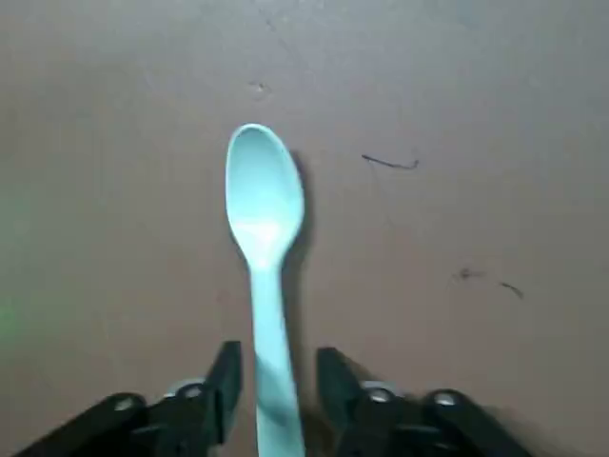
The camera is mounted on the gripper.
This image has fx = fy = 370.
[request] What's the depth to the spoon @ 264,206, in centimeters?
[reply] about 14.9 cm
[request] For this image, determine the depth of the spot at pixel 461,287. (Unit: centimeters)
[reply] about 12.8 cm
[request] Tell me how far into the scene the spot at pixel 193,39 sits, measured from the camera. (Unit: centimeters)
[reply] about 16.3 cm
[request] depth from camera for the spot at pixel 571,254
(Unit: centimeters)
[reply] about 11.3 cm
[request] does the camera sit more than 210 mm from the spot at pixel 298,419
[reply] no
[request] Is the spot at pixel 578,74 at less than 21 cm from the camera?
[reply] yes
